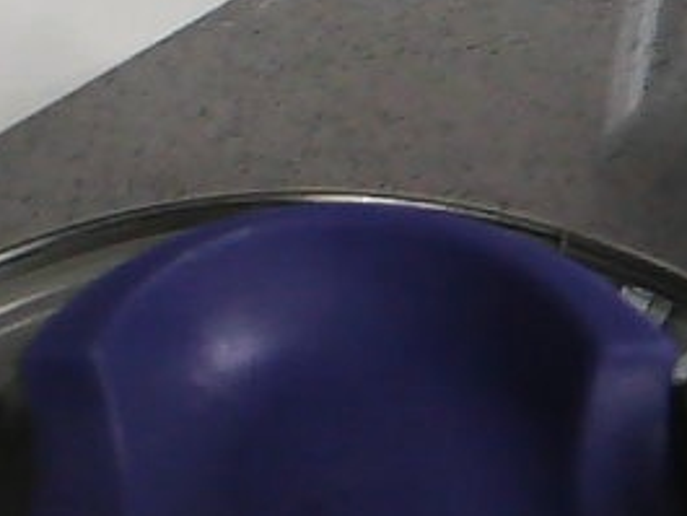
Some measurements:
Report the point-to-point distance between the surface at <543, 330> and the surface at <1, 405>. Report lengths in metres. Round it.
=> 0.05
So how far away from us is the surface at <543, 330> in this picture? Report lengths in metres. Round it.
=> 0.11
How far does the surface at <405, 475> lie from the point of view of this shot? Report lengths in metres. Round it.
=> 0.11
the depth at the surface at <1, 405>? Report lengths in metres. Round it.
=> 0.11
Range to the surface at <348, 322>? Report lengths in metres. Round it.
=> 0.12
